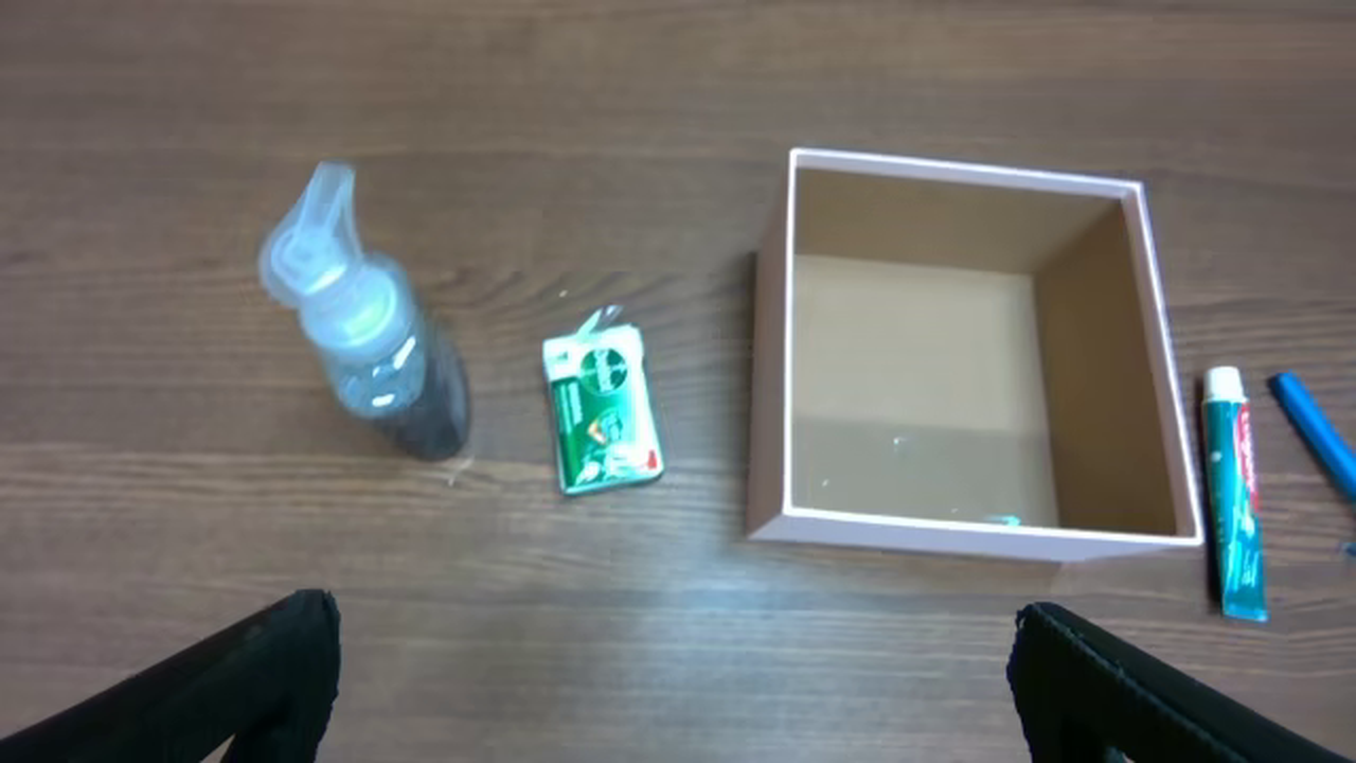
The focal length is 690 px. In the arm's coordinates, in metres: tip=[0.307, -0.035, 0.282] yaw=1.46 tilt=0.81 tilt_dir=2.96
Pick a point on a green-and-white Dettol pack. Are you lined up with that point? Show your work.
Green-and-white Dettol pack: at (609, 456)
Where the gripper would land if lowered straight down: (637, 632)
Gap right in the picture ≈ -0.018 m
Gap up in the picture ≈ 0.090 m
Picture right, in the arm's axes = (cos(yaw), sin(yaw)) = (cos(1.46), sin(1.46)) = (0.111, 0.994)
Picture up, in the arm's axes = (-sin(yaw), cos(yaw)) = (-0.994, 0.111)
Move = gap right · picture right + gap up · picture up = -0.018 · (0.111, 0.994) + 0.090 · (-0.994, 0.111) = (-0.091, -0.008) m
Target = tip + move = (0.307, -0.035) + (-0.091, -0.008) = (0.216, -0.043) m
Distance to move = √((-0.091)² + (-0.008)²) = 0.091 m
Lined up (within 0.02 m)? 0.091 ≥ 0.02, so no
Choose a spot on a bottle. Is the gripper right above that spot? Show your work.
Bottle: at (388, 352)
Where the gripper would land if lowered straight down: (637, 632)
Gap right in the picture ≈ -0.111 m
Gap up in the picture ≈ 0.110 m
Picture right, in the arm's axes = (cos(yaw), sin(yaw)) = (cos(1.46), sin(1.46)) = (0.111, 0.994)
Picture up, in the arm's axes = (-sin(yaw), cos(yaw)) = (-0.994, 0.111)
Move = gap right · picture right + gap up · picture up = -0.111 · (0.111, 0.994) + 0.110 · (-0.994, 0.111) = (-0.122, -0.098) m
Target = tip + move = (0.307, -0.035) + (-0.122, -0.098) = (0.185, -0.133) m
Distance to move = √((-0.122)² + (-0.098)²) = 0.156 m
Lined up (within 0.02 m)? 0.156 ≥ 0.02, so no
